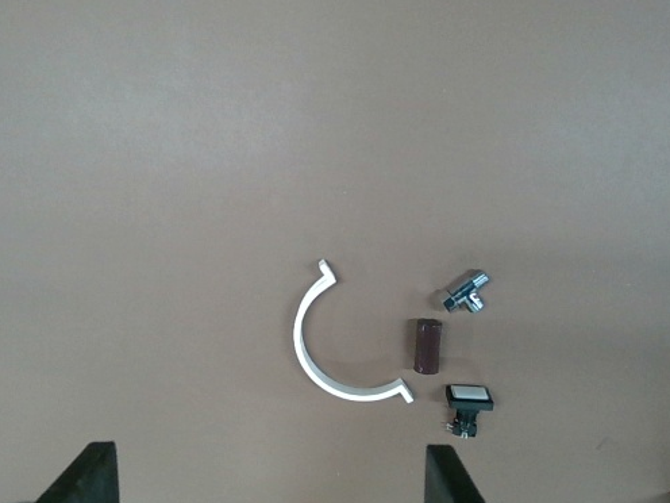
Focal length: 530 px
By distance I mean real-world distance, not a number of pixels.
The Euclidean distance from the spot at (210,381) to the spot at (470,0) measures 53.4 cm.
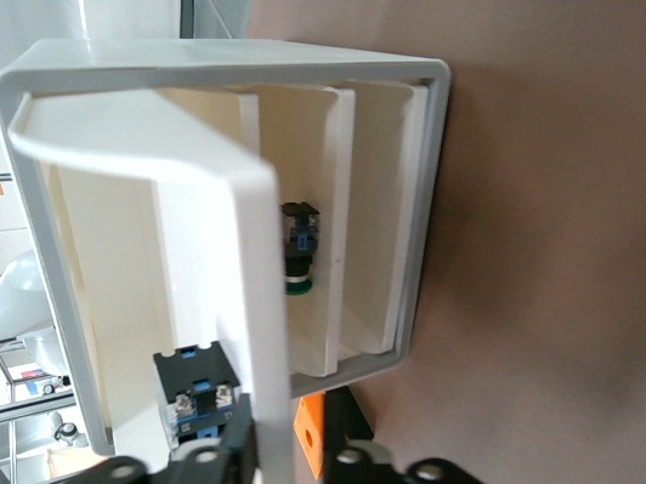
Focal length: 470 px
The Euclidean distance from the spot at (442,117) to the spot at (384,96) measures 4.8 cm.
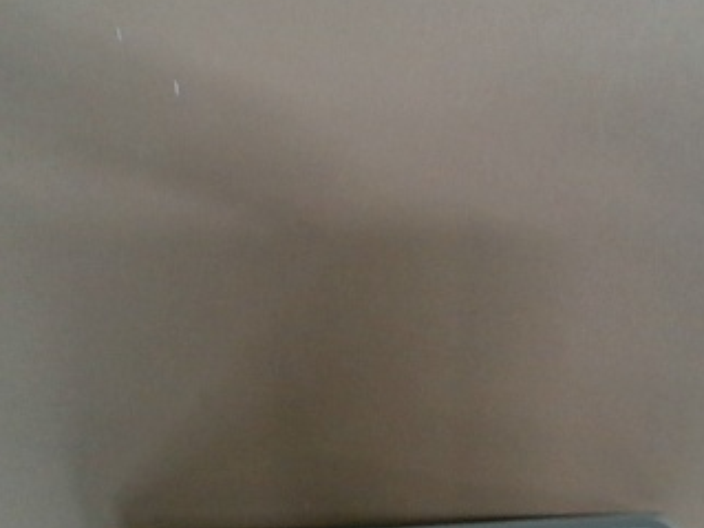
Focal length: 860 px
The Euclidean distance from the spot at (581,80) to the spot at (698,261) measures 9.4 cm.
